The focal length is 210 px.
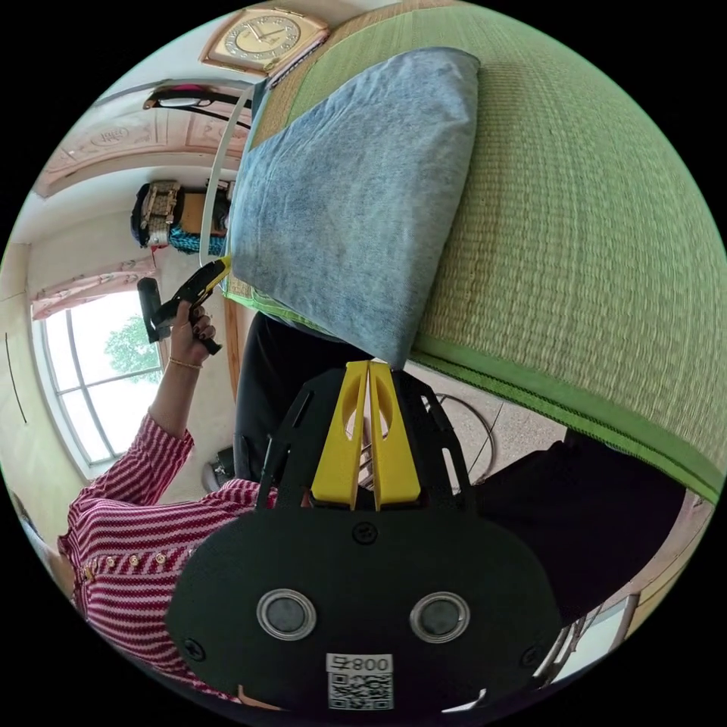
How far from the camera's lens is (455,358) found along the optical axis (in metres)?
0.186

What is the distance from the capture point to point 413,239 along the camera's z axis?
0.548 feet

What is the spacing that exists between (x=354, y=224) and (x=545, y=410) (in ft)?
0.838

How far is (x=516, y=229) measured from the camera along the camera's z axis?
0.130 metres

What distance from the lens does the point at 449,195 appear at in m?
0.142

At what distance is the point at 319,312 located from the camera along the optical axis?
0.864 ft

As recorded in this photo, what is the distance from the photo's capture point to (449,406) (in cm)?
91.7

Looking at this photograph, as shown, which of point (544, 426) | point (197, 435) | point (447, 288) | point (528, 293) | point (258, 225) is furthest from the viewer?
point (197, 435)

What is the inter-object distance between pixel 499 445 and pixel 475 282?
2.844ft

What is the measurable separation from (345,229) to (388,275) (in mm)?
80

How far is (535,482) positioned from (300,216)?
1.555 feet

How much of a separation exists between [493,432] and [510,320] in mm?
824

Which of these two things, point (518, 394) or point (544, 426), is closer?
point (518, 394)

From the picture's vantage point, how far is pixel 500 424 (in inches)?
29.99

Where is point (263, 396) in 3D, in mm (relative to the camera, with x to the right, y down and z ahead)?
(-203, 53, 385)

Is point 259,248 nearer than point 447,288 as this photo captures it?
No

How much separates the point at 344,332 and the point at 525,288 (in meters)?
0.189

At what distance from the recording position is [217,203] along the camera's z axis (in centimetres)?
148.7

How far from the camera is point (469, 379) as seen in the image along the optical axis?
0.183m

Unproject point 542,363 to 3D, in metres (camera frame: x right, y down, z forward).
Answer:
(0.139, -0.004, 0.136)

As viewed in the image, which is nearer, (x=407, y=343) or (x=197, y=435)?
(x=407, y=343)

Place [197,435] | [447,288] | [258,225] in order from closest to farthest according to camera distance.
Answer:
[447,288] → [258,225] → [197,435]

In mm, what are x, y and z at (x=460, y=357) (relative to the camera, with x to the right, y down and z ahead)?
(85, -11, 183)
